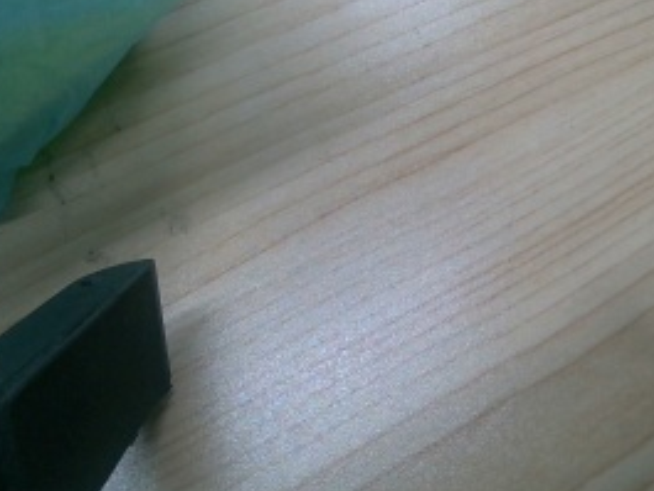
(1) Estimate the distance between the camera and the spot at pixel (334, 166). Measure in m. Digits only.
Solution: 0.121
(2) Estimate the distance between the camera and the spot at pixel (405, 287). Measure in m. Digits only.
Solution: 0.107
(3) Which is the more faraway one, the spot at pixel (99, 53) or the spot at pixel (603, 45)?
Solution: spot at pixel (603, 45)
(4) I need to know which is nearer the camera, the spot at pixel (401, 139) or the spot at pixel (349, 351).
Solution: spot at pixel (349, 351)
